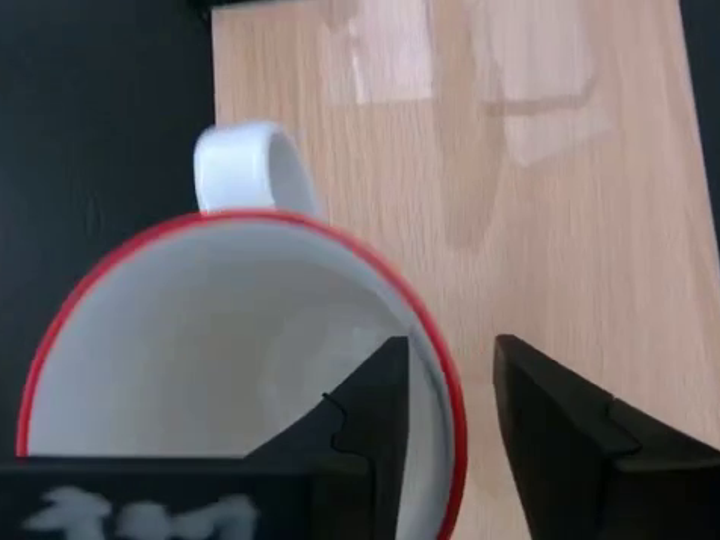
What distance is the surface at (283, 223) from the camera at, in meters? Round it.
0.10 m
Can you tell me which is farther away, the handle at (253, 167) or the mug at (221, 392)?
the mug
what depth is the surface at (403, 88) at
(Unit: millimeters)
202 mm
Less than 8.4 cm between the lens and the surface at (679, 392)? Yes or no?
no
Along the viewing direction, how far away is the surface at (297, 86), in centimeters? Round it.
21 cm
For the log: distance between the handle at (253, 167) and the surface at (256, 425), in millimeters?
79 mm
